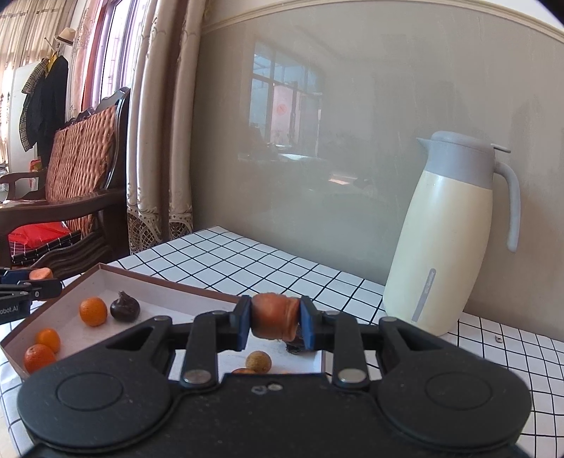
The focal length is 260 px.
Of point (117,86) and the cream thermos jug, which one is farther from the camera? It may not be in the frame, in which case answer 'n/a'. point (117,86)
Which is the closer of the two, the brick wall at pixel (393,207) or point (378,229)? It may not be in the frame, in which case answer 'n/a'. n/a
Guess how far the checked tablecloth at pixel (247,257) is from the lens. Measure in inches. Round it. It may not be in the frame, in which case answer 'n/a'. 20 in
Distance of the dark mangosteen at pixel (125,308) from camera < 8.1 in? It may not be in the frame, in which case answer 'n/a'. no
depth of point (288,350)
Measure in inches. Round it. 11 in
